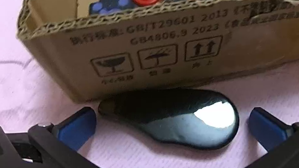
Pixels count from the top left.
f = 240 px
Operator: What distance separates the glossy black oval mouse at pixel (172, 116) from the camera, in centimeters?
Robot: Close to 13.9 cm.
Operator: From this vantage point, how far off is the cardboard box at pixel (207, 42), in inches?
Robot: Its depth is about 4.8 in.
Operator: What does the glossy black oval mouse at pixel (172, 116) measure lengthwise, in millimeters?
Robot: I'd put the glossy black oval mouse at pixel (172, 116) at 87 mm.
